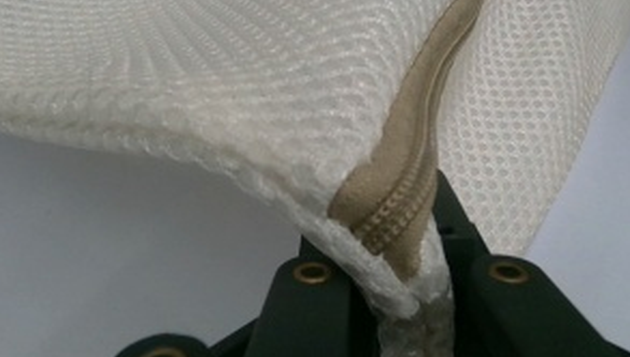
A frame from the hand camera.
Input: Find the depth of point (624, 297).
A. 1.088 m
B. 0.152 m
C. 0.565 m
D. 0.293 m
Output: B
Input: Which one is more distant from the lens: point (416, 291) or point (248, 239)?
A. point (416, 291)
B. point (248, 239)
Output: B
Input: Judging from the image, how far is point (588, 226) from point (31, 188)?
A. 0.686 m
B. 0.192 m
C. 0.363 m
Output: B
Input: point (428, 340) further than 0.047 m from cam
A. Yes
B. No
Output: A
Input: Camera distance of point (588, 226)?
A. 0.165 m
B. 0.095 m
C. 0.285 m
D. 0.055 m
Output: A
Input: Camera-to-point (59, 201) range?
A. 0.154 m
B. 0.077 m
C. 0.039 m
D. 0.308 m
Output: A
Input: Give me the range from the camera to point (31, 188).
A. 0.091 m
B. 0.155 m
C. 0.053 m
Output: B
Input: what is distance between point (624, 297) and point (416, 291)
A. 0.120 m
B. 0.086 m
Output: A
